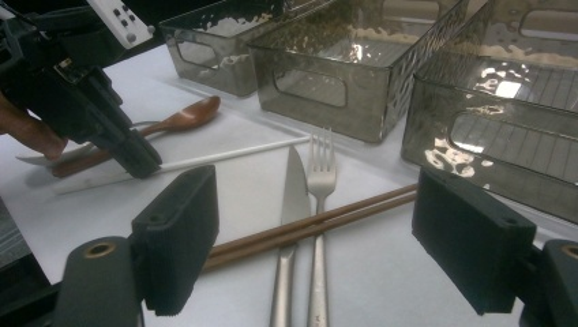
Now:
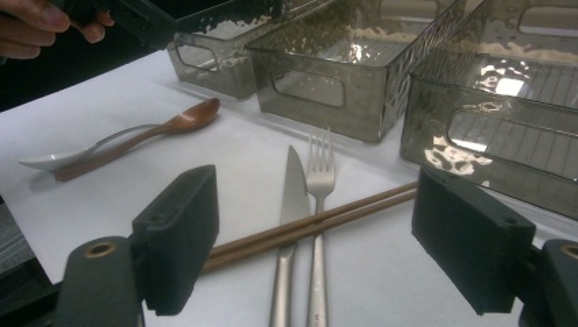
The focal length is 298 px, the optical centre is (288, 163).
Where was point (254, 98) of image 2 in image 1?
[254, 97]
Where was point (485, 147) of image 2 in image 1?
[487, 150]
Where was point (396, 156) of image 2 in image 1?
[397, 156]
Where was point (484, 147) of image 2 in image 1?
[485, 150]
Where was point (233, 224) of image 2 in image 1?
[233, 223]
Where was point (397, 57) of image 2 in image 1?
[400, 58]
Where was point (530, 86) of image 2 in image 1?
[531, 89]
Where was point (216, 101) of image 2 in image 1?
[216, 99]
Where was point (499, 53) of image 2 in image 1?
[500, 56]
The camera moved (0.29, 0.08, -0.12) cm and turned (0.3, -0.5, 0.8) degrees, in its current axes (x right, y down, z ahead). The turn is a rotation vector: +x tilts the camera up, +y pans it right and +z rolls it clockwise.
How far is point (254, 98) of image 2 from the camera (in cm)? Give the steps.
Match in image 1: (254, 97)
Lens distortion: small
Corrected for the turn = (254, 97) rotated by (-0.3, 0.5, -0.8) degrees = (256, 99)
Shift in x = 256 − 254 = 2 px, too small to triangulate
Depth by eye ≈ 37.5 cm
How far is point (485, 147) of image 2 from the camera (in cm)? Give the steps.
Match in image 1: (487, 150)
Lens distortion: small
Corrected for the turn = (487, 150) rotated by (-0.3, 0.5, -0.8) degrees = (491, 149)
Shift in x = 491 − 485 = 6 px, too small to triangulate
Depth by eye ≈ 25.6 cm
